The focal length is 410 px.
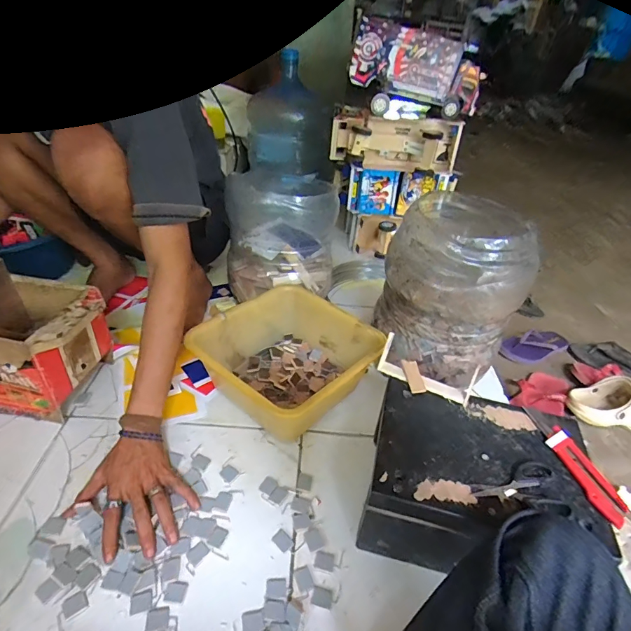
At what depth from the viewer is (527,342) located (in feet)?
3.644

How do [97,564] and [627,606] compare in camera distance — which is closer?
[627,606]

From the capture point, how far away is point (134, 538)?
0.535 metres

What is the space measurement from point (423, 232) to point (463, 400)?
0.257 metres

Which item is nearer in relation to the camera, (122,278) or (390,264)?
(390,264)

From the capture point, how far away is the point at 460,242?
0.603 m

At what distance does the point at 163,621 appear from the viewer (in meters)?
0.481

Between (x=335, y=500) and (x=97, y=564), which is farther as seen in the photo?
(x=335, y=500)

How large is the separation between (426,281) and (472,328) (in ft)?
0.389

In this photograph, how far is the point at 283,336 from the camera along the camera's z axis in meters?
0.887

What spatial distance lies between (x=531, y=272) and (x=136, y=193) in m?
0.637

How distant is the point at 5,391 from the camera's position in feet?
2.185

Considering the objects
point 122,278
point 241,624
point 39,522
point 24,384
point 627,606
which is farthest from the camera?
point 122,278

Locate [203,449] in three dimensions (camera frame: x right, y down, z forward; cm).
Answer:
(-18.0, 21.5, 66.5)

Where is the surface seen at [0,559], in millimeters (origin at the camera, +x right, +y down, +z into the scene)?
(-396, 307, 520)

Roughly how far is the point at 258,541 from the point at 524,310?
3.621ft

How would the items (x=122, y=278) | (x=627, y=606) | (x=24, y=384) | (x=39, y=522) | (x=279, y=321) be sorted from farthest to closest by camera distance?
(x=122, y=278) → (x=279, y=321) → (x=24, y=384) → (x=39, y=522) → (x=627, y=606)

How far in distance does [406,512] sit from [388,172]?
87.7 centimetres

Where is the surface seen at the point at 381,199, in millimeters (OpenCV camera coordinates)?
(184, -323, 1157)

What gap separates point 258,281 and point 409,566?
584mm

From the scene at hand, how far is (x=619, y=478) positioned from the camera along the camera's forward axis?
2.619 ft

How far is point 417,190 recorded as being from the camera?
3.739 feet

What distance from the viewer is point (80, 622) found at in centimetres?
47.4
